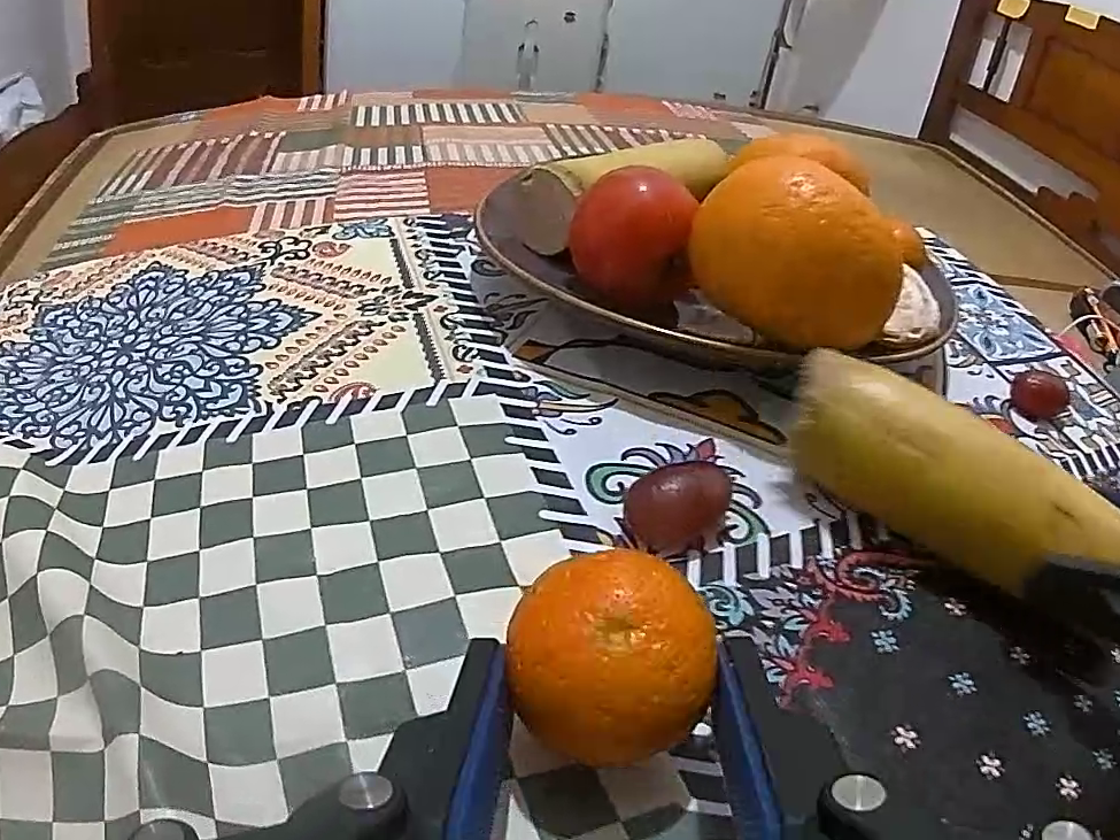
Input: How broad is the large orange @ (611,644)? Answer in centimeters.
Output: about 3.4 cm
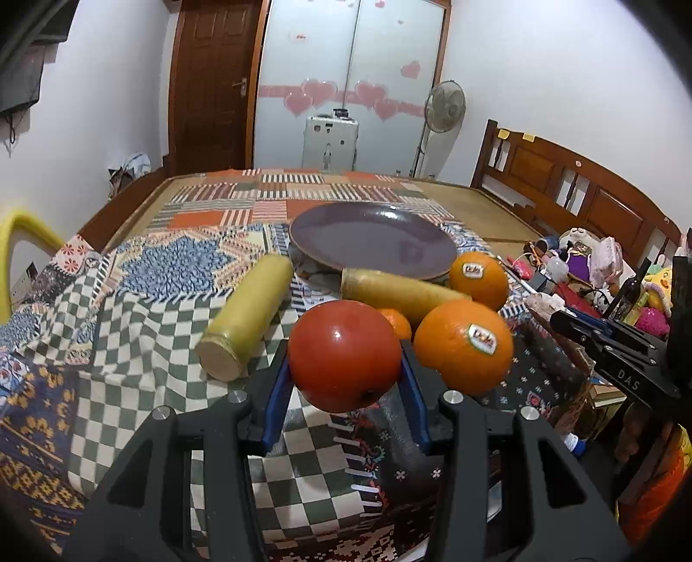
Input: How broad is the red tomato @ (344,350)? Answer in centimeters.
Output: about 4.3 cm
